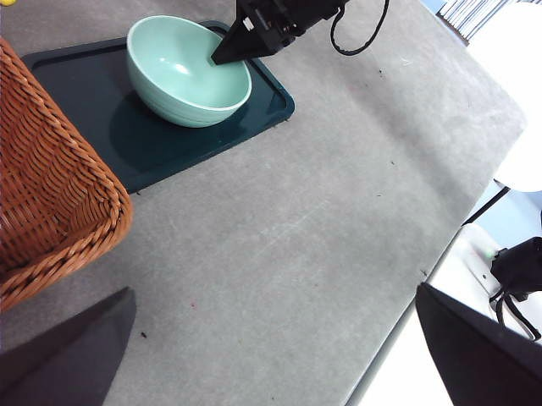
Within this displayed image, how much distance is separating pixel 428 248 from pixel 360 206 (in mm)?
103

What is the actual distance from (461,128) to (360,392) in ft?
1.69

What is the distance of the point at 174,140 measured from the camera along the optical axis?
0.38 m

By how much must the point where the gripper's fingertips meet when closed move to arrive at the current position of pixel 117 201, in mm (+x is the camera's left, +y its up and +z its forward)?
(110, 31, 141)

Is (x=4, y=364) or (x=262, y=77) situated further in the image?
(x=262, y=77)

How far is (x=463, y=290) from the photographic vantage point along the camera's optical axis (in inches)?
18.40

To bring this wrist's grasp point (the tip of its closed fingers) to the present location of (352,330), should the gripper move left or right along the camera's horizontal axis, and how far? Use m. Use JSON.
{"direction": "right", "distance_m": 0.072}

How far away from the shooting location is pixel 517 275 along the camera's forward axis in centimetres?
47.3

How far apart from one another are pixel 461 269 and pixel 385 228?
4.55 inches

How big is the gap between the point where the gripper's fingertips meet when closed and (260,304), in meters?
0.23

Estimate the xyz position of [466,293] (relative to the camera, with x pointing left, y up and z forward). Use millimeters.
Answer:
(-228, -109, 468)

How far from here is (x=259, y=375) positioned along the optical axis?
0.31 m

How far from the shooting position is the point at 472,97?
2.504ft

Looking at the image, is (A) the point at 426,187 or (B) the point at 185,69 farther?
(A) the point at 426,187

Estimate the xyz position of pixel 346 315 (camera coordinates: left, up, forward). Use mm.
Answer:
(-68, -110, 377)

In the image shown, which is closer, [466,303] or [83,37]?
[83,37]

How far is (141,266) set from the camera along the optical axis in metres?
0.31

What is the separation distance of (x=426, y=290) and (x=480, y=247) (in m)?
0.47

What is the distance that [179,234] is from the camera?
34.1cm

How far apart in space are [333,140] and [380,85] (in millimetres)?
194

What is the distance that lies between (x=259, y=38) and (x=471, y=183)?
407 millimetres

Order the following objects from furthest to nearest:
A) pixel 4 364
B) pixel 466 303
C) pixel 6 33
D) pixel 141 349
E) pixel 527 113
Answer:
pixel 527 113, pixel 466 303, pixel 6 33, pixel 141 349, pixel 4 364

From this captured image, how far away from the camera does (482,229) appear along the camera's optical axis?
1.803ft

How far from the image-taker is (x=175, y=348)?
0.29 metres

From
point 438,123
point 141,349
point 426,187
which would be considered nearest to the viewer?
point 141,349

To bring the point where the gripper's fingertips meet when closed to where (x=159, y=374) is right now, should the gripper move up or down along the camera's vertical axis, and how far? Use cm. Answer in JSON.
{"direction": "down", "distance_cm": 9.5}

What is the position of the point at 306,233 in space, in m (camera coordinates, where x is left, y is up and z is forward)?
(-0.030, -0.032, 0.405)
